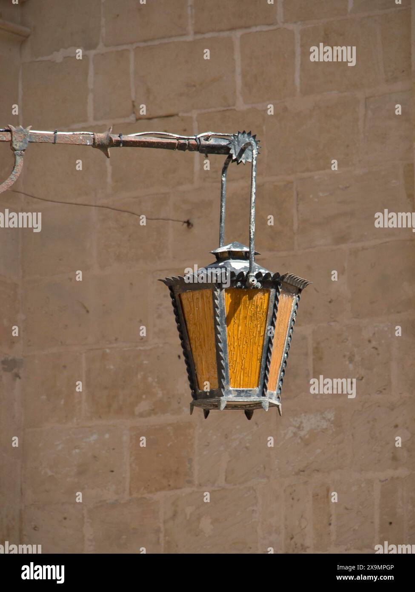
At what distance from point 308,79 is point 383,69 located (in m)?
0.45

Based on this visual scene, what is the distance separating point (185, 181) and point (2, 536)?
218 centimetres

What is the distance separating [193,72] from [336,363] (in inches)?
79.6

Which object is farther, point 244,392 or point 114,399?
point 114,399

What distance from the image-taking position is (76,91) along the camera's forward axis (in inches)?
490

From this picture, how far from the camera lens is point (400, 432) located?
10.7m

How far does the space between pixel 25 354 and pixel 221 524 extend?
1721 mm

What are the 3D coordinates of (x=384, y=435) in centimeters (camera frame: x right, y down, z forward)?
(88, 70, 1073)

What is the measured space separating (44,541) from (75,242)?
67.7 inches

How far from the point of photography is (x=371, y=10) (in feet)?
37.5

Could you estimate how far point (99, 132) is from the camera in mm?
12234

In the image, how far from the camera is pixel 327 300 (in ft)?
36.4

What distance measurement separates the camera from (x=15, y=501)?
11766 millimetres

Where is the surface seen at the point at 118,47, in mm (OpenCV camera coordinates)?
(-509, -1423, 12320)

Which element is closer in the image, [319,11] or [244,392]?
[244,392]

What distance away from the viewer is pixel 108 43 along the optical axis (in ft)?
40.6

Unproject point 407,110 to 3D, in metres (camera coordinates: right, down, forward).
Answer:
(1.04, -0.96, 11.20)

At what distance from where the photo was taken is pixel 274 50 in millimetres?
11734

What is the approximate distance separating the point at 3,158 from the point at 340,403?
8.78ft

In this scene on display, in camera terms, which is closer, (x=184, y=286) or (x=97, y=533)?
(x=184, y=286)

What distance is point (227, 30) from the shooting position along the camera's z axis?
39.1 feet
